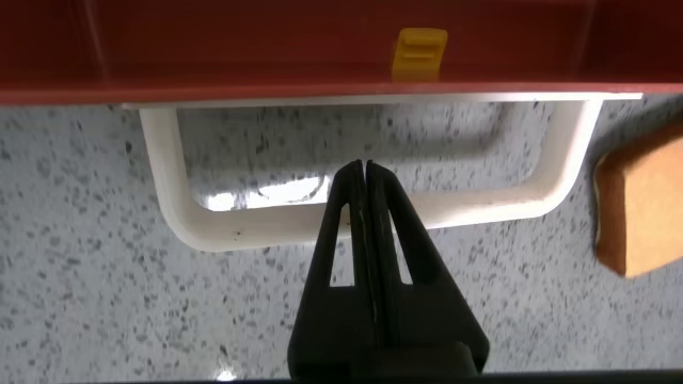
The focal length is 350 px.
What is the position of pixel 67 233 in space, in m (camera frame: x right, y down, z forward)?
(-0.104, 0.017, 0.133)

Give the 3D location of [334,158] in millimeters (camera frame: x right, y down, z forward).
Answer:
(0, -14, 148)

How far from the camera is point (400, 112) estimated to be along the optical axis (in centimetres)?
14.8

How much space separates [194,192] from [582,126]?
151 millimetres

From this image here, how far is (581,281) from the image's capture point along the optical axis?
0.222m

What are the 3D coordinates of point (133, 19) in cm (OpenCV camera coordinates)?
(-6.1, -5.2, 10.4)

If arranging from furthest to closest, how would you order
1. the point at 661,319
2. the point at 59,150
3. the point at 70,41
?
1. the point at 661,319
2. the point at 59,150
3. the point at 70,41

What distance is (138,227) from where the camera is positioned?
5.47 inches

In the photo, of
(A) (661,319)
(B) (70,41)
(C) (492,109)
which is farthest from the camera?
(A) (661,319)

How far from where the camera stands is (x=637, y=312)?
0.251 meters

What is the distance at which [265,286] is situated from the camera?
164 millimetres

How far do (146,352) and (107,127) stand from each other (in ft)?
0.353

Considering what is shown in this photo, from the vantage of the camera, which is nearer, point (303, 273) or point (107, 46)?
point (107, 46)

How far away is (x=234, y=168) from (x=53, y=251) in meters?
0.078

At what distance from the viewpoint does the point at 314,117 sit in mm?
140

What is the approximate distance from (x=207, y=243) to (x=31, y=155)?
0.230 feet

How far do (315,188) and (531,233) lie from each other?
0.130 meters

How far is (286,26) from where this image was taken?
11.1 centimetres

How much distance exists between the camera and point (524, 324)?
224 mm

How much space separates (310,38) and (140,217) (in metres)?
0.096

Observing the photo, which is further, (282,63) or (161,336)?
(161,336)

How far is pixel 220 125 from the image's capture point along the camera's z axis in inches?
5.19

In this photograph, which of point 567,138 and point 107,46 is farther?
point 567,138
